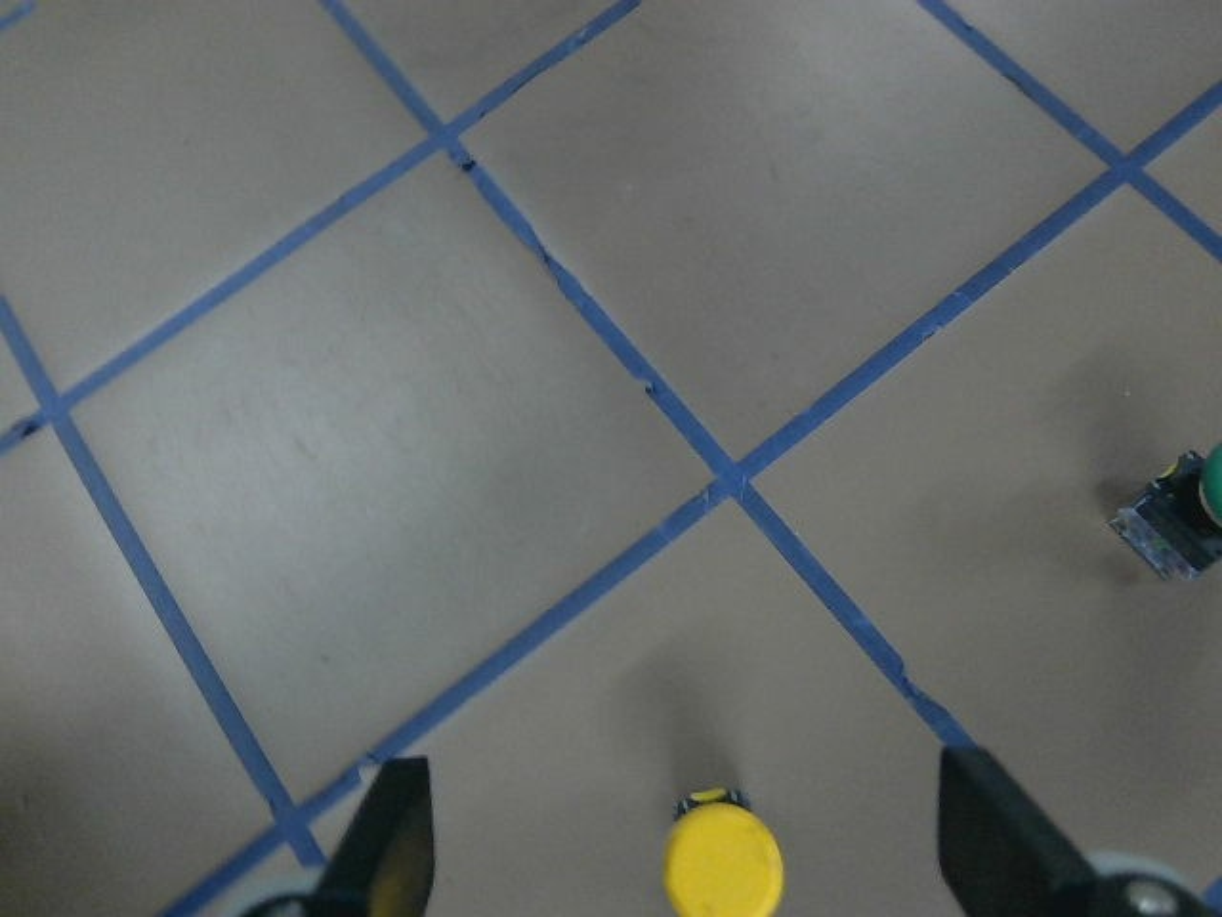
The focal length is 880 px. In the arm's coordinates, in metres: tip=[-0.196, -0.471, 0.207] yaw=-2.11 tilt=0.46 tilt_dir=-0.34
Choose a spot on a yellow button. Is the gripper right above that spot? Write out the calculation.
Yellow button: at (722, 854)
Going straight down, the gripper lands at: (699, 784)
Error right in the picture: about 0.008 m
Error up in the picture: about -0.022 m
Picture right, in the arm's axes = (cos(yaw), sin(yaw)) = (cos(-2.11), sin(-2.11)) = (-0.513, -0.858)
Picture up, in the arm's axes = (-sin(yaw), cos(yaw)) = (0.858, -0.513)
Move = error right * picture right + error up * picture up = 0.008 * (-0.513, -0.858) + (-0.022) * (0.858, -0.513) = (-0.023, 0.004) m
New position = tip + move = (-0.196, -0.471) + (-0.023, 0.004) = (-0.219, -0.467) m
Distance to move = sqrt((-0.023)^2 + 0.004^2) = 0.023 m
Lined up (within 0.02 m)? 0.023 >= 0.02, so no
